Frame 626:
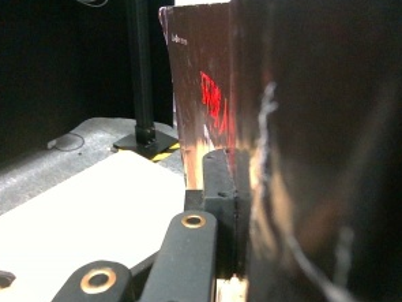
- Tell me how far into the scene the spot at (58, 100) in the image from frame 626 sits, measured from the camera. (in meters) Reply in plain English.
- Its depth is about 1.6 metres.
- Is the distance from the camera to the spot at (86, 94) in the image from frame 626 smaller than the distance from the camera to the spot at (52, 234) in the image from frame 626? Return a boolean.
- false
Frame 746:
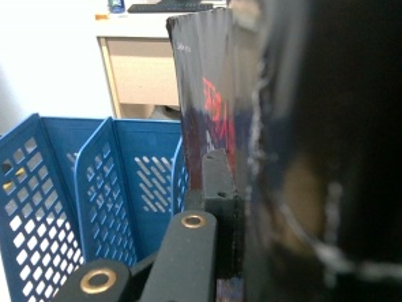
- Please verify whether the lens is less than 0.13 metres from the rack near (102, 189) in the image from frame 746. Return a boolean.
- false
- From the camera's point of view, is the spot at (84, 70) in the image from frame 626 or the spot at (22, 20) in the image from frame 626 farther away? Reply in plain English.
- The spot at (84, 70) in the image from frame 626, by depth.
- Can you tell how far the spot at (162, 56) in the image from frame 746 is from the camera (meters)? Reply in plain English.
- I'd say 1.4 metres.
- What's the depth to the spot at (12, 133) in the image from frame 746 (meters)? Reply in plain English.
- That's 0.3 metres.
